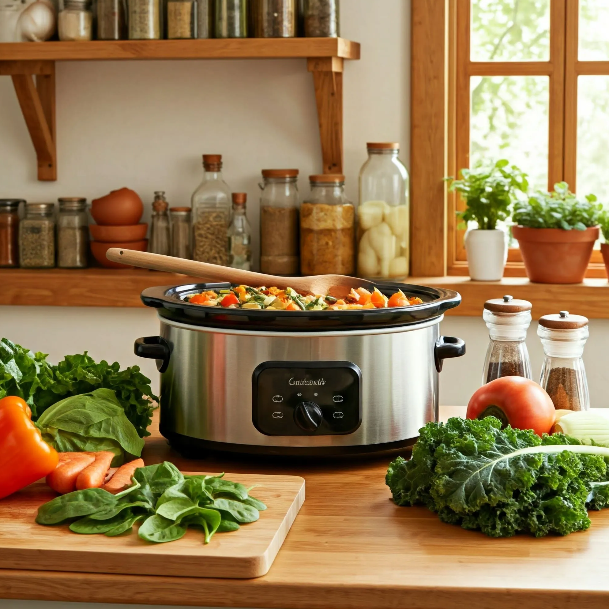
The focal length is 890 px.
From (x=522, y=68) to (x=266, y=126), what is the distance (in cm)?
79

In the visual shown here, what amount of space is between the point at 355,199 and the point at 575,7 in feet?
2.80

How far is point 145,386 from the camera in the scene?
1272 millimetres

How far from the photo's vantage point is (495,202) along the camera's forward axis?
2.51 m

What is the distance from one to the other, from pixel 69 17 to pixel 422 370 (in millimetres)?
1849

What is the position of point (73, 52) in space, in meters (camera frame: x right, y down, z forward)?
(-0.66, -0.72, 2.54)

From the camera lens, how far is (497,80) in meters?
2.70

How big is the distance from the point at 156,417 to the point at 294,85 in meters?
1.46

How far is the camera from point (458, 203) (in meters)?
2.75

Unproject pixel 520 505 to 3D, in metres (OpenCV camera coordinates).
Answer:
(0.23, 0.22, 0.96)

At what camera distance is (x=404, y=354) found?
1.19m

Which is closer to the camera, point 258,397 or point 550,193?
point 258,397

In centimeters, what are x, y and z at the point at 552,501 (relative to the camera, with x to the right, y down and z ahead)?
(27, 21, 97)

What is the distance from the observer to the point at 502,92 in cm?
270

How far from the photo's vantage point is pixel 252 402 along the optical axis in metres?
1.15

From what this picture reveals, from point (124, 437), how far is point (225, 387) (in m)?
0.15

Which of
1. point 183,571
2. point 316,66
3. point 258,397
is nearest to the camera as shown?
point 183,571

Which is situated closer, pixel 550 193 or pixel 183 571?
pixel 183 571

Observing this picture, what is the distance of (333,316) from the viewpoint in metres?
1.13

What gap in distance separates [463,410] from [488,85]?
1.45 meters

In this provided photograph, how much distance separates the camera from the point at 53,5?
2.66 metres

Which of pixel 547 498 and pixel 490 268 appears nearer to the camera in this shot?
pixel 547 498

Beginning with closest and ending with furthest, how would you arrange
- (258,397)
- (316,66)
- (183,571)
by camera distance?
(183,571)
(258,397)
(316,66)
